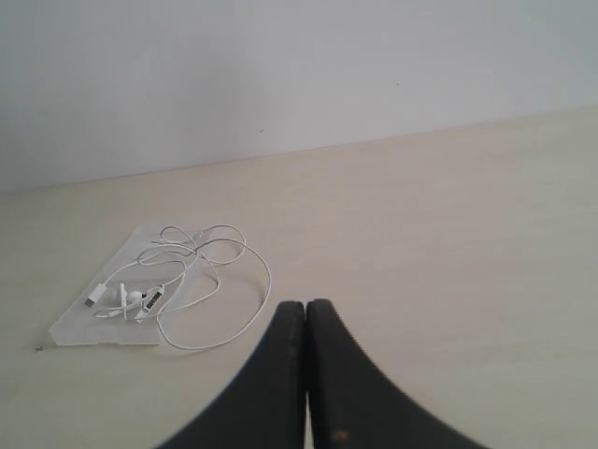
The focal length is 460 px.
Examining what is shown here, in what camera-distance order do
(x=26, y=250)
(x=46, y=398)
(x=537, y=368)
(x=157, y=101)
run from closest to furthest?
(x=537, y=368) < (x=46, y=398) < (x=26, y=250) < (x=157, y=101)

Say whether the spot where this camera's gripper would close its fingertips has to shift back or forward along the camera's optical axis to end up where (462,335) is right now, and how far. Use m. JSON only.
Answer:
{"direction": "forward", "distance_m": 0.234}

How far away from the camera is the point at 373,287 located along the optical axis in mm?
418

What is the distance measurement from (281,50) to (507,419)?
0.52 metres

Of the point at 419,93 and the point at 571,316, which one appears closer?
the point at 571,316

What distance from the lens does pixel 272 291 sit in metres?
0.44

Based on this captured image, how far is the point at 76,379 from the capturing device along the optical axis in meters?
0.39

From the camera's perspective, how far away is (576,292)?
1.219 ft

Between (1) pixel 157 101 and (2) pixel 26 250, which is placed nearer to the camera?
(2) pixel 26 250

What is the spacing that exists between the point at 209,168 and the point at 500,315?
19.43 inches

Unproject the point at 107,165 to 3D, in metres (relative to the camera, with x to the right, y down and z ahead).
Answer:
(-0.315, -0.069, 0.770)

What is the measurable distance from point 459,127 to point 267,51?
30.2 cm

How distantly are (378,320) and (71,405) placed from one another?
0.831 ft

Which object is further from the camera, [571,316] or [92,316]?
[92,316]

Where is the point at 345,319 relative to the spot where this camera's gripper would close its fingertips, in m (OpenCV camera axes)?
(0.039, 0.062, 0.271)

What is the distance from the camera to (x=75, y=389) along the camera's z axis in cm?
37.9

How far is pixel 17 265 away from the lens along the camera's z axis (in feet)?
1.89

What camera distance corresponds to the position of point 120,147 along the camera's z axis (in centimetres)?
75.1

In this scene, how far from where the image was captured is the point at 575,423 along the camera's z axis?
0.28 m

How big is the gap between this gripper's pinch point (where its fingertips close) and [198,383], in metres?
0.27

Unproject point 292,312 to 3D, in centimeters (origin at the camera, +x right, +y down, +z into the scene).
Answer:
(-0.1, 2.5, 10.8)

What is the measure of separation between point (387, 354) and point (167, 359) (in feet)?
0.59

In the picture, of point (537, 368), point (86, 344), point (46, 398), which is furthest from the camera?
point (86, 344)

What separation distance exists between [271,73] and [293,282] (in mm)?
347

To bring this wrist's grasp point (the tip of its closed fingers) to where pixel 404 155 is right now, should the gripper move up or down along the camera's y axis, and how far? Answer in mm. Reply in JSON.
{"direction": "up", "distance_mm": 105}

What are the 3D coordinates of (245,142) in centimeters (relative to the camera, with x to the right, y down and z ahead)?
(-8.3, -10.2, 72.9)

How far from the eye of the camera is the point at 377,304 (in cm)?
40.0
